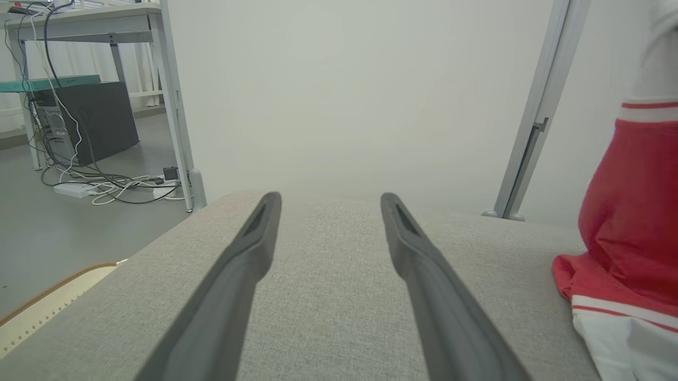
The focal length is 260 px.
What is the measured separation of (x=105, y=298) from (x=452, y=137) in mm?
714

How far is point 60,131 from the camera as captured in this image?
1365 millimetres

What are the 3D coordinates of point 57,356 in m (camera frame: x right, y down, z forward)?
(-0.248, 0.153, 0.209)

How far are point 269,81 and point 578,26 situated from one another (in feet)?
2.39

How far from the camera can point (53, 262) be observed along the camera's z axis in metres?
0.82

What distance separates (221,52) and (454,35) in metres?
0.61

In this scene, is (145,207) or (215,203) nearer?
(215,203)

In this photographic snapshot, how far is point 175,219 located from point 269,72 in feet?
2.43

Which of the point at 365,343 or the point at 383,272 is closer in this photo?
the point at 365,343

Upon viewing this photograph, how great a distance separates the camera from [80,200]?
1.17 meters

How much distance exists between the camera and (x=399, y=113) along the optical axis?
0.67 metres

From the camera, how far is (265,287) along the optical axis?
10.83 inches

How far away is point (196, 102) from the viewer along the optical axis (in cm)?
80.6

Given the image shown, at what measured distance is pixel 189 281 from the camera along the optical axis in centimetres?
28.4

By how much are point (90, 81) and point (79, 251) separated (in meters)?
1.24

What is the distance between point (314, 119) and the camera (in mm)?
733

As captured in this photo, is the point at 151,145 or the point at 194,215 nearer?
the point at 194,215

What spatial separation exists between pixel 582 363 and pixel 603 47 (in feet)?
2.12

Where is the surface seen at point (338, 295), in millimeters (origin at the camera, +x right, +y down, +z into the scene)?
(0, 116, 267)

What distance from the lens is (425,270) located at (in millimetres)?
71

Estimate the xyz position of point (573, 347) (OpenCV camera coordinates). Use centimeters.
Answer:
(20.5, 14.4, 21.4)

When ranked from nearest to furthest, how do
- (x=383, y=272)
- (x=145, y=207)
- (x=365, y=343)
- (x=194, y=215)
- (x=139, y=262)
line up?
1. (x=365, y=343)
2. (x=383, y=272)
3. (x=139, y=262)
4. (x=194, y=215)
5. (x=145, y=207)

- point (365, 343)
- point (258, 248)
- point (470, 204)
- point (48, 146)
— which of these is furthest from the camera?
point (48, 146)
